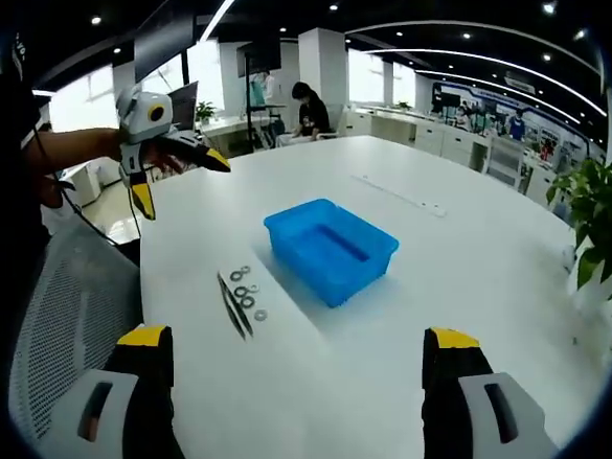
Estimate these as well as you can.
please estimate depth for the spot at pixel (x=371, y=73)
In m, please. About 4.219 m
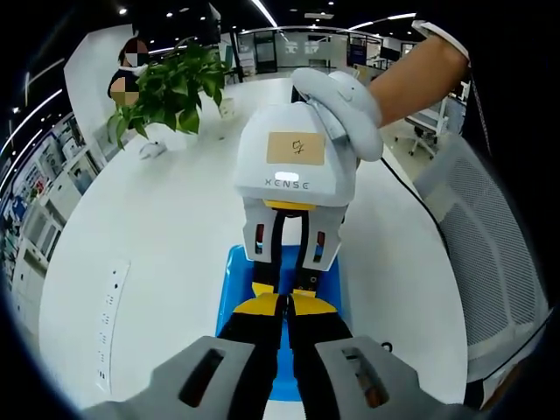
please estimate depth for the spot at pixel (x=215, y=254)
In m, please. About 0.261 m
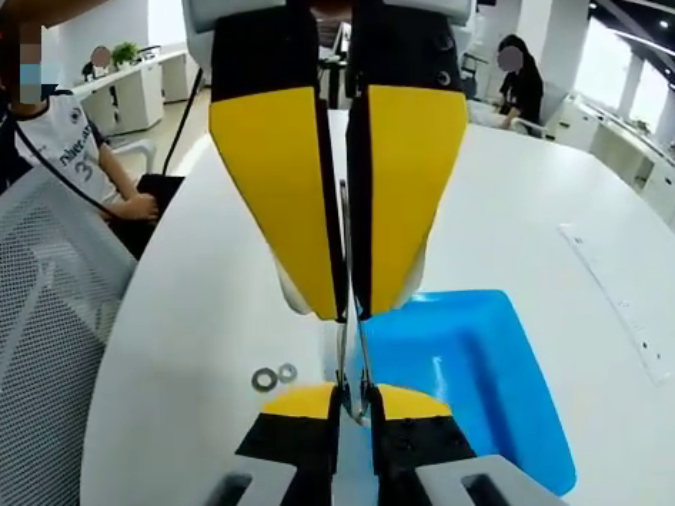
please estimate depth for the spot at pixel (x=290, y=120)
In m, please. About 0.049 m
